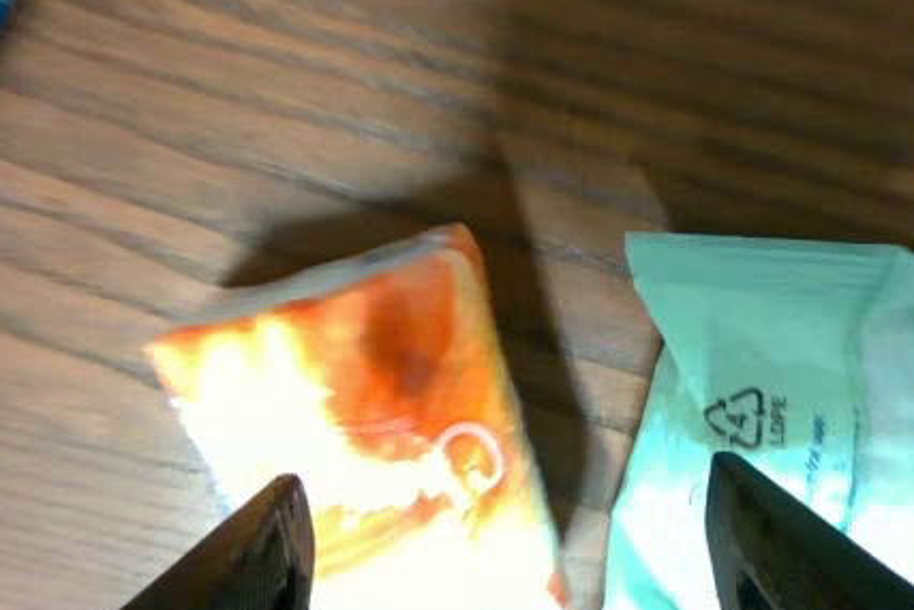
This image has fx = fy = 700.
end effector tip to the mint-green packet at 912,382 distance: 6.5 centimeters
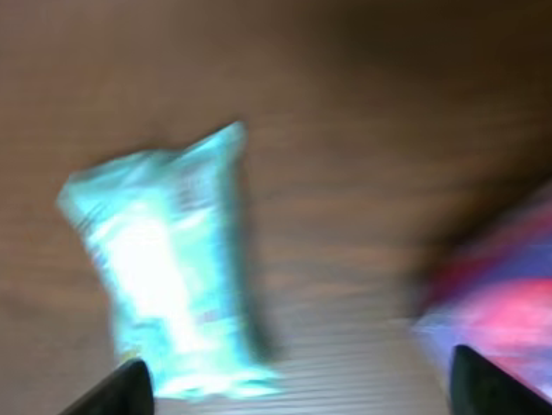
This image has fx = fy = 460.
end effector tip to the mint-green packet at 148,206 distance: 13.3 centimeters
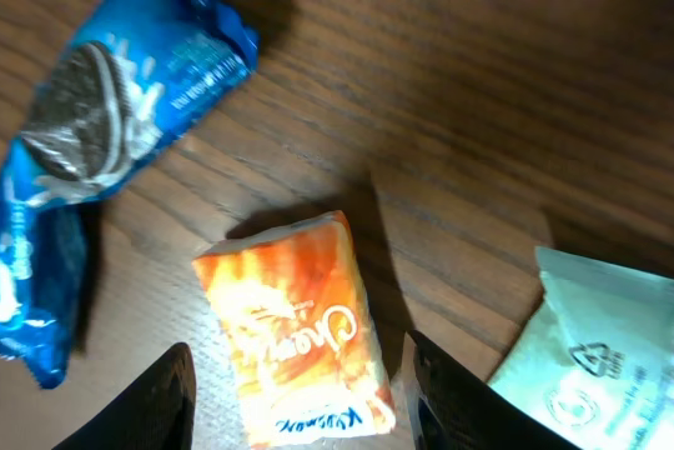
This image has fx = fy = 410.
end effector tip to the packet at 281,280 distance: 3.7 centimeters
